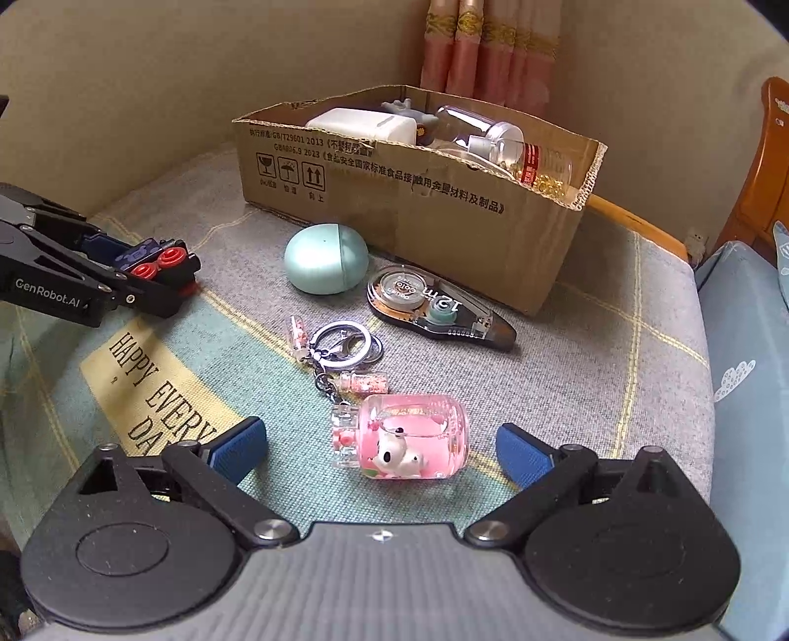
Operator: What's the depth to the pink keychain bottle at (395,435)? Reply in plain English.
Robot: Roughly 12.2 centimetres from the viewpoint.
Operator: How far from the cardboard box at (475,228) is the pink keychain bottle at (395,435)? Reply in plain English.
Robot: 11.8 centimetres or so.
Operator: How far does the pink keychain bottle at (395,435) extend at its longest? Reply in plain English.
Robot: I make the pink keychain bottle at (395,435) about 4.9 centimetres.
